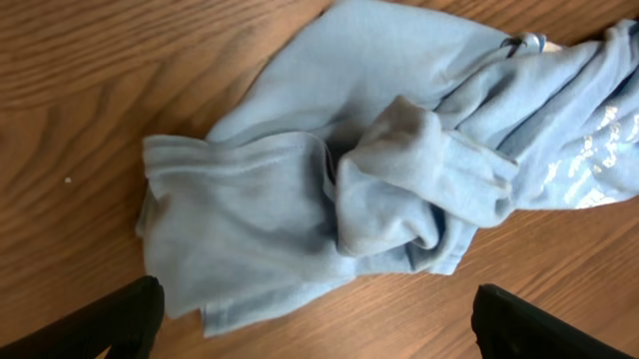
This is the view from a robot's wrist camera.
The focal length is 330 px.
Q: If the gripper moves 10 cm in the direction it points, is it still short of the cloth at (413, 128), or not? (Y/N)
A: N.
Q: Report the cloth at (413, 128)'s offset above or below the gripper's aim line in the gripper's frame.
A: Up: 2.7 cm.
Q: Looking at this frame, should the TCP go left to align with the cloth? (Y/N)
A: N.
